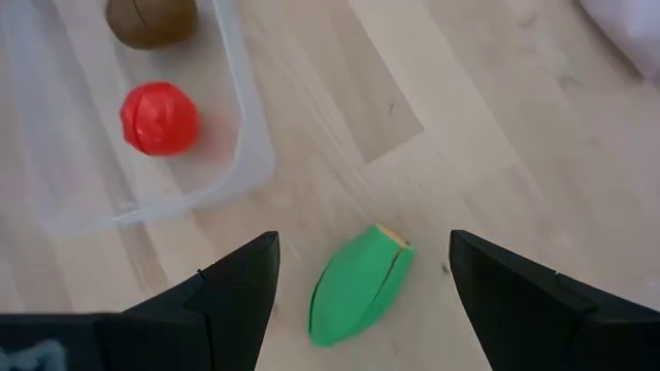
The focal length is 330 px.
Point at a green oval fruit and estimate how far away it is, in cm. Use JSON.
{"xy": [358, 287], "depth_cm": 20.0}
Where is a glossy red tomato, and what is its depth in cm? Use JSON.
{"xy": [159, 114], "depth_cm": 22.2}
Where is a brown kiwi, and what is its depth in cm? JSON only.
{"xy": [152, 24], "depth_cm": 24.3}
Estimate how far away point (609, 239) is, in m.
0.214
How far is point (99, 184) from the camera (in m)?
0.285
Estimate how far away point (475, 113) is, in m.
0.234
